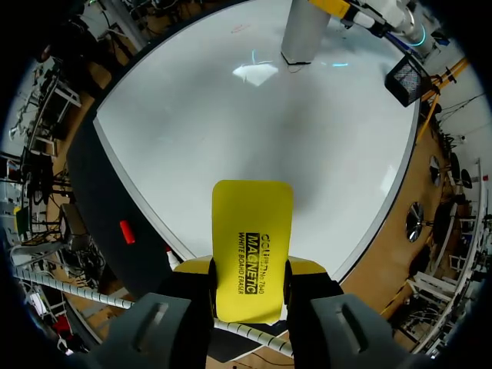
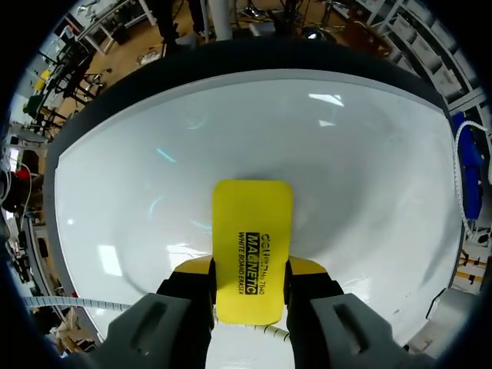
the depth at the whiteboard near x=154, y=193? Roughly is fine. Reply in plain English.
I'd say 0.13 m.
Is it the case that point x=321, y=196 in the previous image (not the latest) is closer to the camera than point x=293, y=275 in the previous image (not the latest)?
no
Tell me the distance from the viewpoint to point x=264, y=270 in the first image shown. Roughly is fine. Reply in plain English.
0.09 m from the camera.
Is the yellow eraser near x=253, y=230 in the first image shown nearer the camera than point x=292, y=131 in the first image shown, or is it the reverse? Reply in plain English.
The yellow eraser near x=253, y=230 in the first image shown is closest.
